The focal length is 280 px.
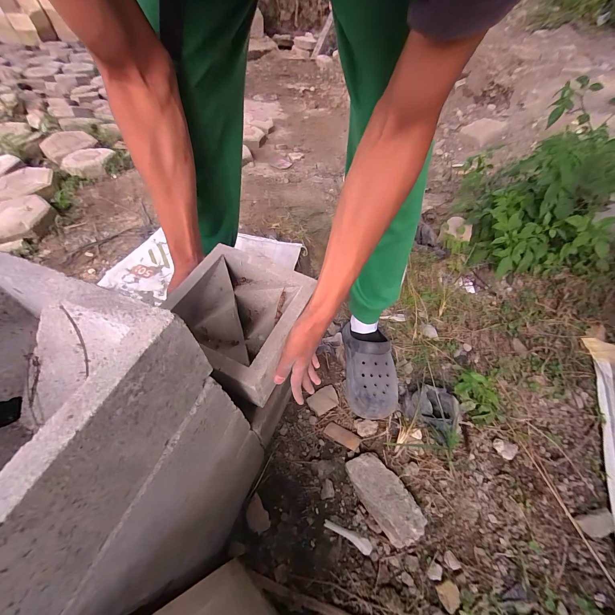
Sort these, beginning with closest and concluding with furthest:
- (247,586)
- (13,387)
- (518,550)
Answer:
1. (13,387)
2. (247,586)
3. (518,550)

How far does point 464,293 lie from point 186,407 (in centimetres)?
82.4

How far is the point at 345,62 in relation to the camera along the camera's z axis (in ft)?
1.25

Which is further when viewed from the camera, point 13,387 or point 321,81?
point 321,81

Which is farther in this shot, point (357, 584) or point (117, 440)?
point (357, 584)

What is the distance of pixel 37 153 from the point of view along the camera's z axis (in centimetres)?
118.3

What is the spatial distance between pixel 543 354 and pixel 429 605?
0.56 metres

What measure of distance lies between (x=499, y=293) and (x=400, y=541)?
2.233ft

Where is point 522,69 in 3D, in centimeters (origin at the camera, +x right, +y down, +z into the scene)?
(135.4, -150.0, 174.3)

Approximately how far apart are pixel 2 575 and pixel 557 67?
279.4 centimetres

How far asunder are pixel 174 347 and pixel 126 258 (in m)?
0.89

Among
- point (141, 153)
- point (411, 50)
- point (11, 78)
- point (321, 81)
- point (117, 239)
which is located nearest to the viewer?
point (411, 50)

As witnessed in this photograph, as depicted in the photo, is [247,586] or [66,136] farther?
[66,136]

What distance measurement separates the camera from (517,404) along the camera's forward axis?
1.972 feet

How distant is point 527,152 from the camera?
4.619 ft

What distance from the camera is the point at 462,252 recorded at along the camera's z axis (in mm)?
859

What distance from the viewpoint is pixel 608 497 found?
48.8 centimetres

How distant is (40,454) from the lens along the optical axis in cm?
14.1

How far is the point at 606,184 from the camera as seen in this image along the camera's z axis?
0.73 m

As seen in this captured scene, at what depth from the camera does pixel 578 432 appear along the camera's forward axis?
0.56 metres

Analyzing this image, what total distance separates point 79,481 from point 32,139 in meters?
1.74

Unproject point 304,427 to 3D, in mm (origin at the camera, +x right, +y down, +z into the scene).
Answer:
(-6, 269, 621)

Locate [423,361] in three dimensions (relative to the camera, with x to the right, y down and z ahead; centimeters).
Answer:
(29.2, 13.7, 69.6)
